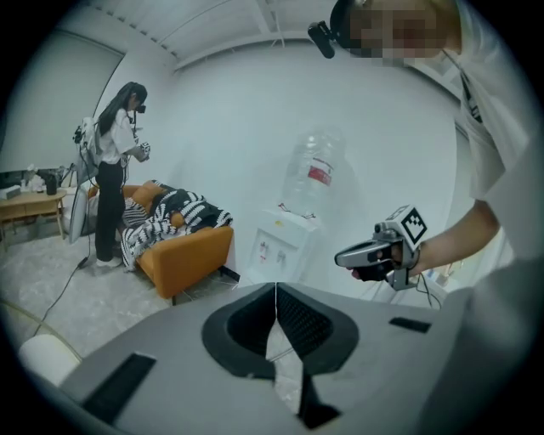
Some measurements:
the spot at pixel (316, 111) observed depth ... 0.837 meters
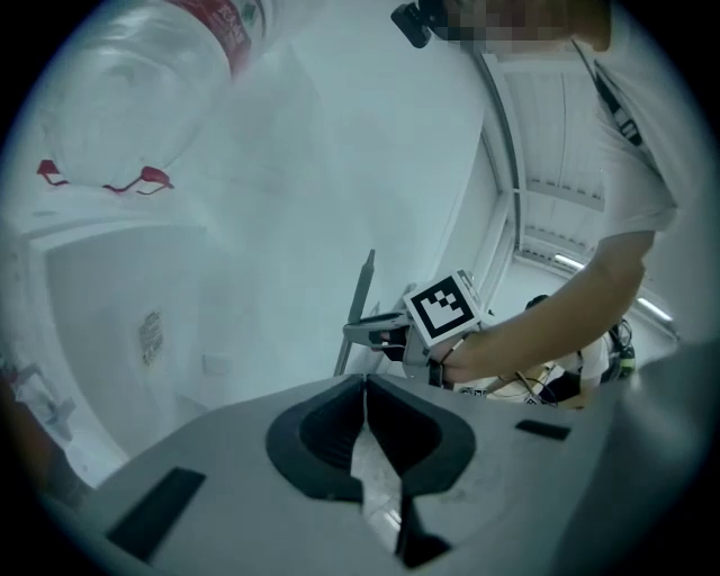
the spot at pixel (469, 198) observed depth ... 1.312 meters
